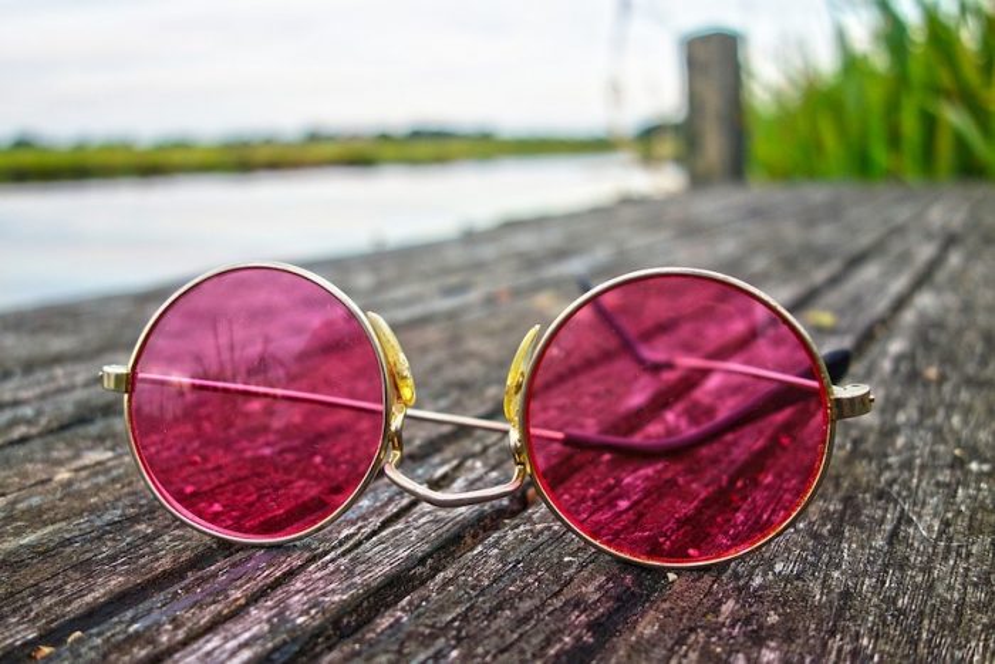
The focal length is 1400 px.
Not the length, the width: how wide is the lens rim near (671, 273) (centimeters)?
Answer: 5.0 centimeters
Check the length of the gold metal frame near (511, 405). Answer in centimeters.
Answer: 12.4 centimeters
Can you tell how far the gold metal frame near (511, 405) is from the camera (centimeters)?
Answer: 22.8 centimeters
